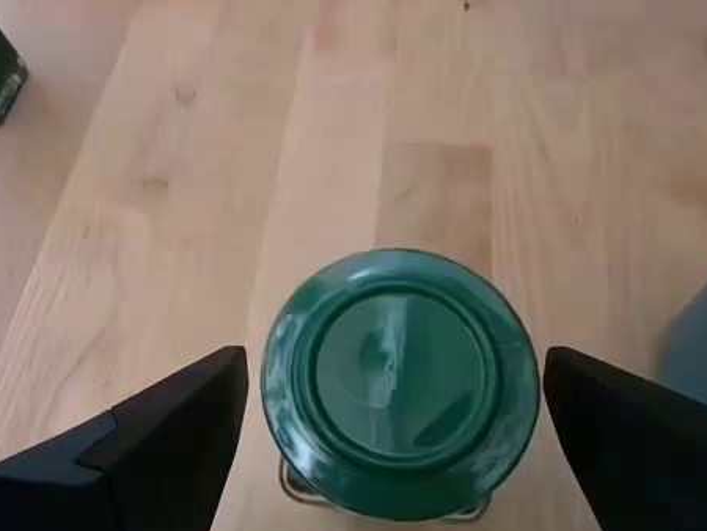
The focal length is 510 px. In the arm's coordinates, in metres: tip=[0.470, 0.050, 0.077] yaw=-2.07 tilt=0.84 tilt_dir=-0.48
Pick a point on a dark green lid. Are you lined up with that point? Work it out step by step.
Dark green lid: pixel (399, 374)
Spot straight below the gripper: (395, 376)
Offset right in the image ≈ -0.002 m
Offset up in the image ≈ -0.009 m
Image right, in the arm's axes = (cos(yaw), sin(yaw)) = (cos(-2.07), sin(-2.07)) = (-0.479, -0.878)
Image up, in the arm's axes = (-sin(yaw), cos(yaw)) = (0.878, -0.479)
Move = offset right · image right + offset up · image up = -0.002 · (-0.479, -0.878) + (-0.009) · (0.878, -0.479) = (-0.007, 0.006) m
Goal = tip + move = (0.470, 0.050) + (-0.007, 0.006) = (0.463, 0.056) m
Length of the move = √((-0.007)² + 0.006²) = 0.009 m
Lined up (within 0.02 m)? 0.009 < 0.02, so yes
